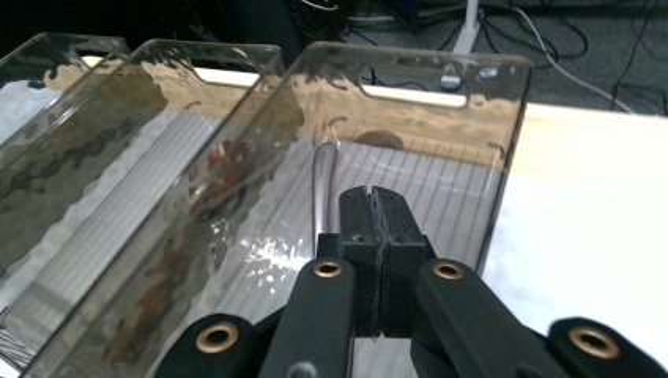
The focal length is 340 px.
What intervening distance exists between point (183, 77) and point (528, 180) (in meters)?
0.325

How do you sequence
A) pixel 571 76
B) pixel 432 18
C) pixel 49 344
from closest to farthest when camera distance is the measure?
pixel 49 344, pixel 571 76, pixel 432 18

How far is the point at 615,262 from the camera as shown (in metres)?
0.196

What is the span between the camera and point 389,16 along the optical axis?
1.532 m

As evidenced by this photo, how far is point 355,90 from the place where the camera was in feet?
0.914

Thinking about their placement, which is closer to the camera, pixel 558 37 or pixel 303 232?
pixel 303 232

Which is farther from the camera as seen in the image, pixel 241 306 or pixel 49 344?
pixel 241 306

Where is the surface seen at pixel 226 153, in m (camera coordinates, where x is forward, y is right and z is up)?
(0.229, -0.072, 0.024)

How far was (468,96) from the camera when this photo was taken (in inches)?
9.26

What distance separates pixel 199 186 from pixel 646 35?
5.246 ft

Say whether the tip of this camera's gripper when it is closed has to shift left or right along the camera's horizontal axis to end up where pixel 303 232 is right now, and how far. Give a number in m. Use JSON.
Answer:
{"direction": "left", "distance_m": 0.031}

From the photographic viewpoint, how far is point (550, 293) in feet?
0.635

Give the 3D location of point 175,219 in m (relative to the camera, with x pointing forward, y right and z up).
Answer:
(0.205, -0.094, -0.018)

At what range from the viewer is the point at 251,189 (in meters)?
0.256

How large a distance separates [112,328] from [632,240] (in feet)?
0.989

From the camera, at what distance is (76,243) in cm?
29.3

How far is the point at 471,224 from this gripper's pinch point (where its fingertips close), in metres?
0.145

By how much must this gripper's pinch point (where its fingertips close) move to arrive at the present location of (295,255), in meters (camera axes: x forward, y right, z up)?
(0.129, -0.035, -0.039)

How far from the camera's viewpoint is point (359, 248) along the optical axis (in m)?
0.079

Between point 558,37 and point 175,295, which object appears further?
point 558,37

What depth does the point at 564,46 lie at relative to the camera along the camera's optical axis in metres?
1.231

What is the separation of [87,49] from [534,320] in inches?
19.18

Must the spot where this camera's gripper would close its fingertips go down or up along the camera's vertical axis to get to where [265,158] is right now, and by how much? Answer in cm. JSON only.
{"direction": "up", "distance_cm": 3.2}

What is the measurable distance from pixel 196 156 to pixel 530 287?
215 millimetres

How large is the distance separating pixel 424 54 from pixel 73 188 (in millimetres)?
319

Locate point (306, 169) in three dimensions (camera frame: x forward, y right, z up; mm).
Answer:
(285, -22, 17)

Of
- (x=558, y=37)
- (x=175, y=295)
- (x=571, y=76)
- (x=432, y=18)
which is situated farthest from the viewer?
(x=432, y=18)
